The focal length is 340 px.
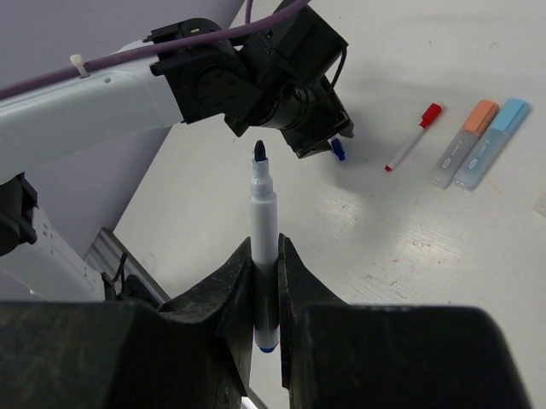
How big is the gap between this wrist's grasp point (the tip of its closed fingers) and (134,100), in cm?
19.6

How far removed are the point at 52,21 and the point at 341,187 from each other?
599 millimetres

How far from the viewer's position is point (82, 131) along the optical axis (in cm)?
27.5

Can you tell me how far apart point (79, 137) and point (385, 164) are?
0.360m

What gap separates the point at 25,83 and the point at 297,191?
35.7 cm

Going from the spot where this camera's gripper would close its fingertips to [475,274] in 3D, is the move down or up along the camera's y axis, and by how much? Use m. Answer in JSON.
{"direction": "down", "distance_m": 0.059}

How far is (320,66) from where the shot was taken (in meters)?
0.310

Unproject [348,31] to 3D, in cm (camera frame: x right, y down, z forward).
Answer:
(11.9, -29.5, 57.5)

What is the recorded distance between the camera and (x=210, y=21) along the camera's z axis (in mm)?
299

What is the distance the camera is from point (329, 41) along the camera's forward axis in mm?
297

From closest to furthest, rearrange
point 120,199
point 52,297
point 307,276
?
point 307,276
point 52,297
point 120,199

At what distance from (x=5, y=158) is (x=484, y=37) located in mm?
550

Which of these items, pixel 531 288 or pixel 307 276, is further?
pixel 531 288

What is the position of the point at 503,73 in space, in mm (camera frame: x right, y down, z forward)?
(277, -159, 409)

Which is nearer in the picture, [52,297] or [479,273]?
[479,273]

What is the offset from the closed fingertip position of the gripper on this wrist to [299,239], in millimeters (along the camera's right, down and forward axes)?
(35, 35, 346)

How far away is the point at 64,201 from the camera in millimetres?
721

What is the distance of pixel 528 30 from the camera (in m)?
0.409

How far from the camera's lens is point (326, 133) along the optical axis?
0.416 meters

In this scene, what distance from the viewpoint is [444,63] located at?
456 millimetres

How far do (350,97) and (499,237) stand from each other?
29.3 cm

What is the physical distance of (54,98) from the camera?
254 mm

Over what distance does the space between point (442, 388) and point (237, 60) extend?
11.76 inches

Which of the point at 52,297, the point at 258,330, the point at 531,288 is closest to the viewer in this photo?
the point at 258,330

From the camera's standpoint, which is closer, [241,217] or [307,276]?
[307,276]

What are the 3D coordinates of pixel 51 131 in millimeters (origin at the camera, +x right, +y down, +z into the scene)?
(-183, -57, 266)

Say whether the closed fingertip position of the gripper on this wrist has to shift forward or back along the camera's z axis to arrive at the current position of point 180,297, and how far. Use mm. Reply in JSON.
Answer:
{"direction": "back", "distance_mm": 70}
